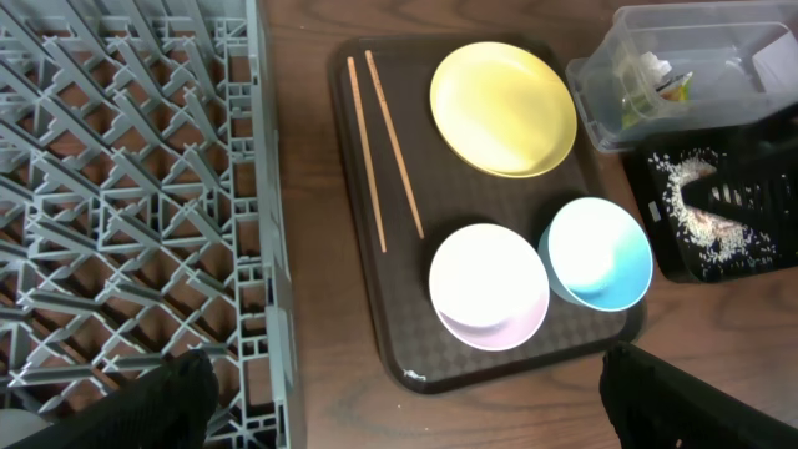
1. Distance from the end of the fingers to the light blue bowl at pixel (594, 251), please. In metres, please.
Roughly 0.422 metres
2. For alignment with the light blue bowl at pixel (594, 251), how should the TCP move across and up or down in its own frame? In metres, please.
0.217 metres right, then 0.155 metres down
